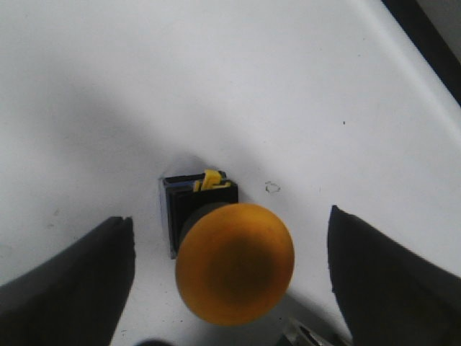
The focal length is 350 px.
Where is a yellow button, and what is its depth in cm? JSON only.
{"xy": [235, 259], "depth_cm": 10.5}
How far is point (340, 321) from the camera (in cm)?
21.7
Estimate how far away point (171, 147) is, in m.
0.170
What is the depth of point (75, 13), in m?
0.150
